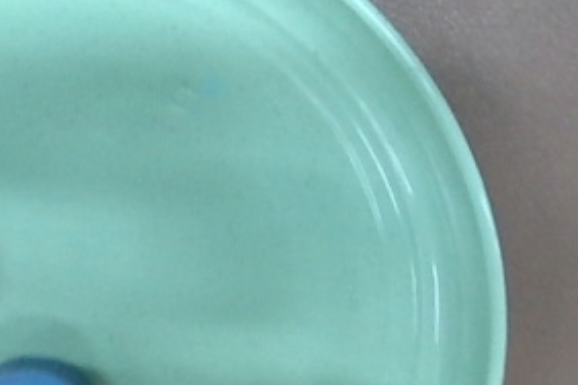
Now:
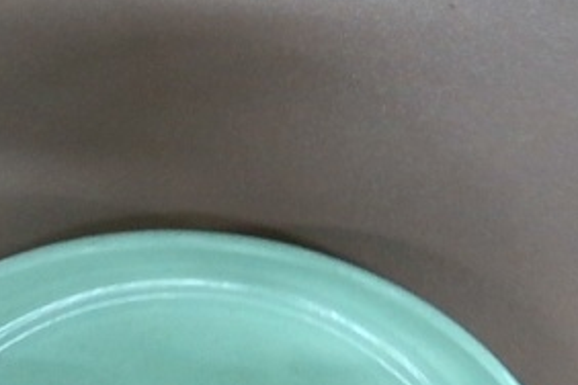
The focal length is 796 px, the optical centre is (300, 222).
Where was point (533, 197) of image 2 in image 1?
out of view
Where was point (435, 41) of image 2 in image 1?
out of view
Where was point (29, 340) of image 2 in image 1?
out of view
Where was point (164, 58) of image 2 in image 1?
out of view
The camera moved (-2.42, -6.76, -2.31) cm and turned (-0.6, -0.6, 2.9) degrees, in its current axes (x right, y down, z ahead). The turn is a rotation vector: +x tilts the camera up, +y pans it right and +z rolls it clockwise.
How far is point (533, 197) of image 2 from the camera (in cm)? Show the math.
Match in image 1: out of view, so can't triangulate
Estimated depth: about 19.1 cm
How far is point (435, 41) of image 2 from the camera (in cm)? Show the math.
Match in image 1: out of view, so can't triangulate
Estimated depth: about 18.1 cm
